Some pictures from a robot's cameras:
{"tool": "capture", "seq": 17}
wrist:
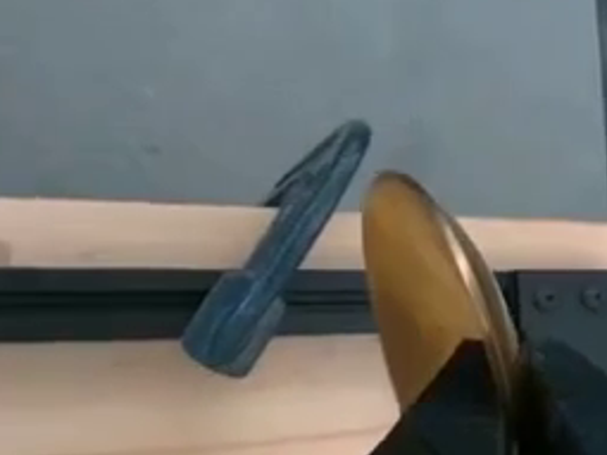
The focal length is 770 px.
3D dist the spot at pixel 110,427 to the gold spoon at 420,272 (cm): 16.2
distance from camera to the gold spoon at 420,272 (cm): 11.5
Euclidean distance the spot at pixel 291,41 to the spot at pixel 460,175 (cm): 33.1
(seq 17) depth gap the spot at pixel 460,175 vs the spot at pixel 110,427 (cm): 96.2
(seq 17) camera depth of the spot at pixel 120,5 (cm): 113.2
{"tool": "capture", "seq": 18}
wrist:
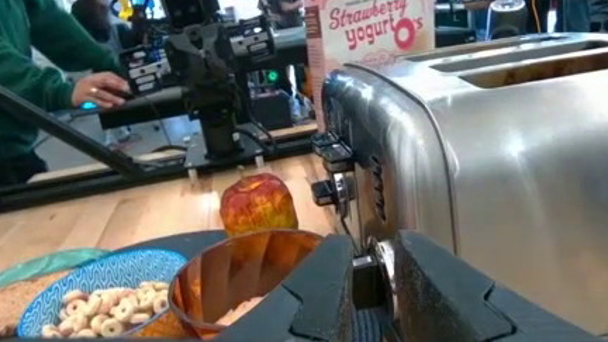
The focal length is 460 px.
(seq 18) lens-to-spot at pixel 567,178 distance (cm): 23.4
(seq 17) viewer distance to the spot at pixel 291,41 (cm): 118.6
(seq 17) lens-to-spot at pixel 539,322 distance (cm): 27.2
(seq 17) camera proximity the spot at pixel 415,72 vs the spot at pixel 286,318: spot at pixel 286,318
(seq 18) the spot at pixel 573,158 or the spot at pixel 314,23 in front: spot at pixel 573,158
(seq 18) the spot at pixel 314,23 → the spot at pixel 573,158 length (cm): 42.5
